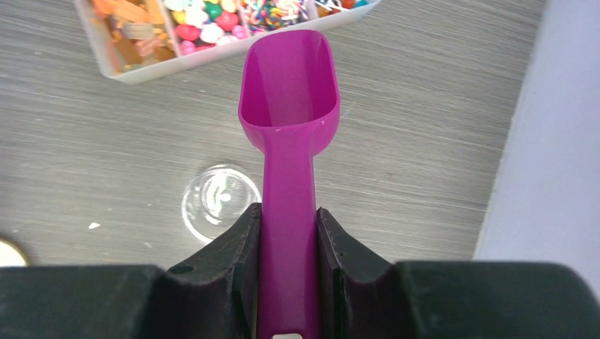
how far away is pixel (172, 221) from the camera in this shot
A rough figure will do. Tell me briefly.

37 centimeters or so.

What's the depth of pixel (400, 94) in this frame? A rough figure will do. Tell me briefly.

Estimated at 39 centimeters.

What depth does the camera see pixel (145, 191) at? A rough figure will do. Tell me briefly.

36 centimeters, roughly.

